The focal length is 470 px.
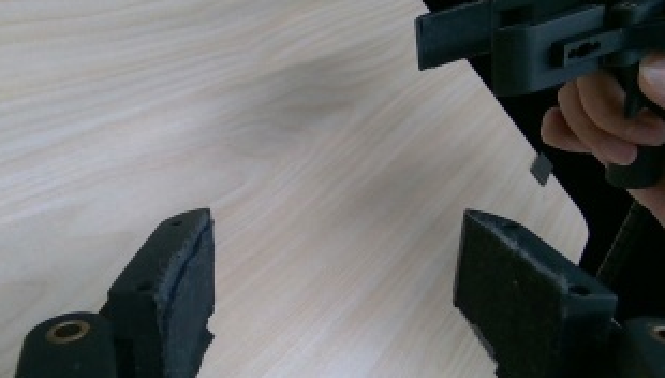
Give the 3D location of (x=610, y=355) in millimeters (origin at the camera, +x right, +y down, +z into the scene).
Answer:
(40, 24, 69)

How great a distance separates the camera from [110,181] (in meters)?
0.21

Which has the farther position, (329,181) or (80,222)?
(329,181)

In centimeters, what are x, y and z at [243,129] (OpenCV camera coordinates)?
(-5.3, -3.5, 27.4)

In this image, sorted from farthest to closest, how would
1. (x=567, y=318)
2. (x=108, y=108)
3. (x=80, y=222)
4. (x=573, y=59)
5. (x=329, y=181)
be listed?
(x=329, y=181) > (x=108, y=108) > (x=80, y=222) > (x=573, y=59) > (x=567, y=318)

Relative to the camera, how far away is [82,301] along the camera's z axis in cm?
17.9

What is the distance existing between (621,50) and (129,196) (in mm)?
208

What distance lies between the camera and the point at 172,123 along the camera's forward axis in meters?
0.25

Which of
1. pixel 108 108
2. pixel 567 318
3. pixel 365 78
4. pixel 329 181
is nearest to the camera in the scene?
pixel 567 318

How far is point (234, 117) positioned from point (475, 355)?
216 millimetres

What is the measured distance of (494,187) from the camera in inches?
16.53

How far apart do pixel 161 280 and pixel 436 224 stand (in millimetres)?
295

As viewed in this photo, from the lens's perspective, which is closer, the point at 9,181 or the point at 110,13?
the point at 9,181

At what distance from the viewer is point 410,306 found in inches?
11.49

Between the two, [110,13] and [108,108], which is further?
[110,13]

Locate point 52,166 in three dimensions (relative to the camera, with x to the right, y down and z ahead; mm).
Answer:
(-124, -10, 197)

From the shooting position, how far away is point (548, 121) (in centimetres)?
26.4

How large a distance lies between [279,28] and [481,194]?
0.694ft

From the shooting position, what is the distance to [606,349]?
0.07 m

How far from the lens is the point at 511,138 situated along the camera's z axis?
1.590 feet

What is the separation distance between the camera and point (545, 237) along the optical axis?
0.44m

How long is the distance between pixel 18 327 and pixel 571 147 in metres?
0.28

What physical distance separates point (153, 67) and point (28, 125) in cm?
7.7
